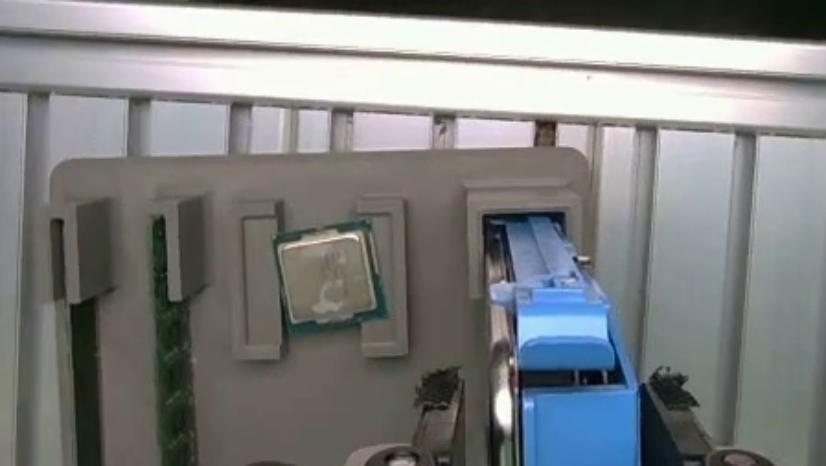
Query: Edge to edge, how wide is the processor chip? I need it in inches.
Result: Around 1.4 inches across.
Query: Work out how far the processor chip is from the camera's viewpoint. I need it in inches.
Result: Somewhere near 10.5 inches.
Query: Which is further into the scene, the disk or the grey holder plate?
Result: The grey holder plate is more distant.
